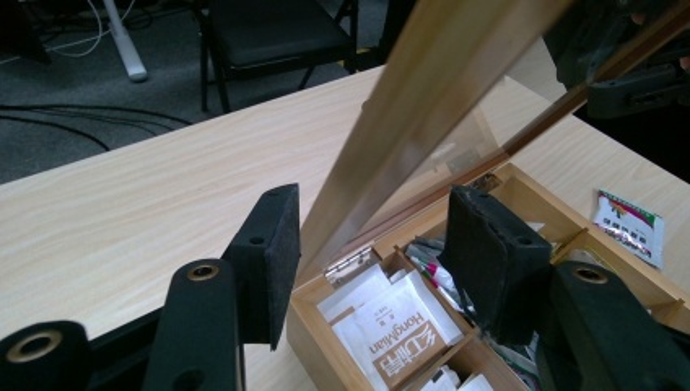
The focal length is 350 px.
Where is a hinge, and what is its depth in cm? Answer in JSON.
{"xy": [345, 269], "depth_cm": 22.6}
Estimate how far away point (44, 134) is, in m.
1.20
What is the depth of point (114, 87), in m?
1.41
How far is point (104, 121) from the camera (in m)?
1.28
